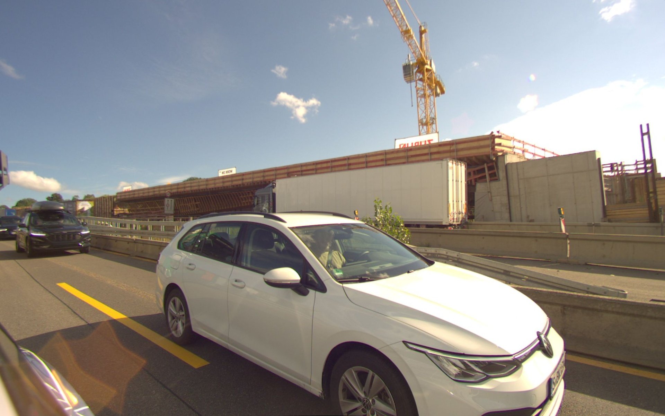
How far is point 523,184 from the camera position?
21518 mm

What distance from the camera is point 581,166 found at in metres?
19.7

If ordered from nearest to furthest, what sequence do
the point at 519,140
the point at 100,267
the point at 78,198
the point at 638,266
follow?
1. the point at 638,266
2. the point at 100,267
3. the point at 519,140
4. the point at 78,198

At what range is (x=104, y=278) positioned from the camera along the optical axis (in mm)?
8199

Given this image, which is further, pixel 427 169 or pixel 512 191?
pixel 512 191

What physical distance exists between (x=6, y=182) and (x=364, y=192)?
16.2 meters

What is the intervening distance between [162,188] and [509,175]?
149 ft

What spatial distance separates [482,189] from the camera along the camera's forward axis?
1864 cm

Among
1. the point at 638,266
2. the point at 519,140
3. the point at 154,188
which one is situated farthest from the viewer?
the point at 154,188

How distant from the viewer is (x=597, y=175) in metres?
19.2

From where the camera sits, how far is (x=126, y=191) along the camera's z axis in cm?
5832

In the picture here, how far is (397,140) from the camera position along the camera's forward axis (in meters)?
25.9

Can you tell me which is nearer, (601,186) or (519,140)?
(601,186)

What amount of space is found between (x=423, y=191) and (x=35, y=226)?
16833 millimetres

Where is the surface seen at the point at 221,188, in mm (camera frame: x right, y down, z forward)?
(-12473, -2098, 40522)

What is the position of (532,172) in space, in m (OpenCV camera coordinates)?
(12.60, -2.07, 21.25)

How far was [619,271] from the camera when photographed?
26.3 feet

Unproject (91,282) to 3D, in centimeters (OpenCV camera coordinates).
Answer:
(-517, 161, 758)

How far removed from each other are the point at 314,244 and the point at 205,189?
41050 mm

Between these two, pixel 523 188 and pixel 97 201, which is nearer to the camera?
pixel 523 188

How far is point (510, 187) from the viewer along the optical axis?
22.0 meters

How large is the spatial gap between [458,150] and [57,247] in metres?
21.9

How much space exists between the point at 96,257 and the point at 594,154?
2469 cm
